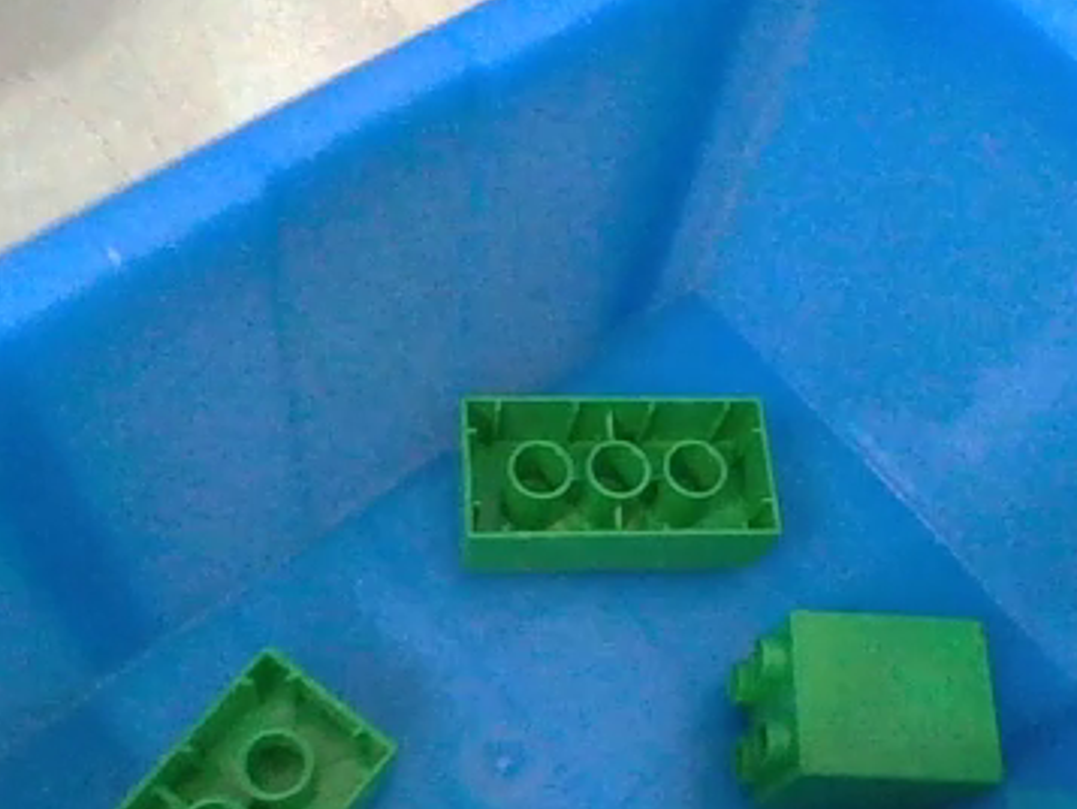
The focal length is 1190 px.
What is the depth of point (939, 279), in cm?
22.4
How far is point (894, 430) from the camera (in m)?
0.257
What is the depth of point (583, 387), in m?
0.271
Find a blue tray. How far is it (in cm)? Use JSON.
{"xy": [803, 149], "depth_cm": 23.1}
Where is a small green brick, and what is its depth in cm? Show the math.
Position in the image: (870, 707)
Edges: (742, 707), (993, 715)
Size in the image = sqrt((993 - 742)^2 + (715 - 707)^2) = 251 px
Real size: about 4.7 cm
Depth = focal length * real size / size in the image = 1190 * 4.7 / 251 = 22.3 cm
